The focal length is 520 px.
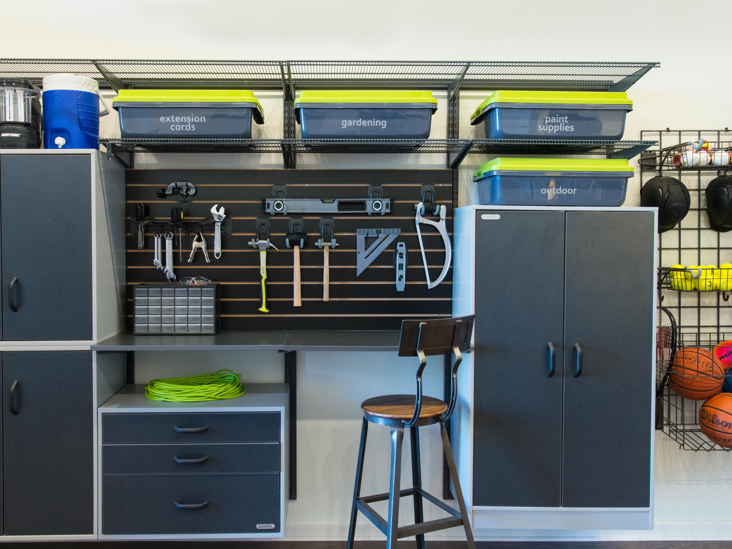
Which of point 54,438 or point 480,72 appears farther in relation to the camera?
point 480,72

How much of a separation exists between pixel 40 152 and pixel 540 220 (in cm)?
215

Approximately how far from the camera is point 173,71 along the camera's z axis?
2.60m

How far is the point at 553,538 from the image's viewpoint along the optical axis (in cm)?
270

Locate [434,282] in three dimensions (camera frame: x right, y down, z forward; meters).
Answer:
(0.34, 0.04, 2.66)

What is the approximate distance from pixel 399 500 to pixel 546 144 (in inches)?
67.8

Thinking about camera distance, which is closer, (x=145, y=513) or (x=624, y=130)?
(x=145, y=513)

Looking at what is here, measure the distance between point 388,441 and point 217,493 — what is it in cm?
93

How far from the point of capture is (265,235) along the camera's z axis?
8.56 ft

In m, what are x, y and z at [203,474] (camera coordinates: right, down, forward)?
(-0.71, 0.87, 2.20)

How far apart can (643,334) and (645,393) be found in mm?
258

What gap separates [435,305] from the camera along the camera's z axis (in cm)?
268

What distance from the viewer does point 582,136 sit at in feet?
7.87

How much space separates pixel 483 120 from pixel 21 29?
238cm

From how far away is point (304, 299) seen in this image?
2.65m

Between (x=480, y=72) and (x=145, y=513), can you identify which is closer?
(x=145, y=513)

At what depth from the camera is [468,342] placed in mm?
2173

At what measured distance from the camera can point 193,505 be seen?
218cm

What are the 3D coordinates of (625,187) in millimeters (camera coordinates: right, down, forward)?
(1161, -390, 2393)

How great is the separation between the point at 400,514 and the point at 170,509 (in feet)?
3.90

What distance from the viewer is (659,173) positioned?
275 centimetres
